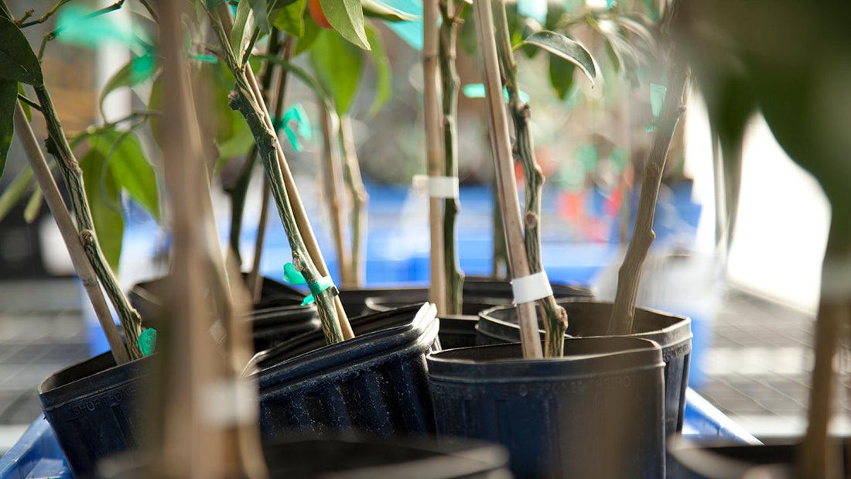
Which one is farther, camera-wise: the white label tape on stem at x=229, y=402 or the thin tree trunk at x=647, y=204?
The thin tree trunk

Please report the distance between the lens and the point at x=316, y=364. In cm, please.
70 cm

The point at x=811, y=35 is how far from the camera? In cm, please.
46 cm

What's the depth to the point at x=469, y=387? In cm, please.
64 cm

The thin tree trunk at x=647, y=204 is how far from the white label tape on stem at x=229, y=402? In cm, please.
35 cm

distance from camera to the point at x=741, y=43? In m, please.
0.47 m

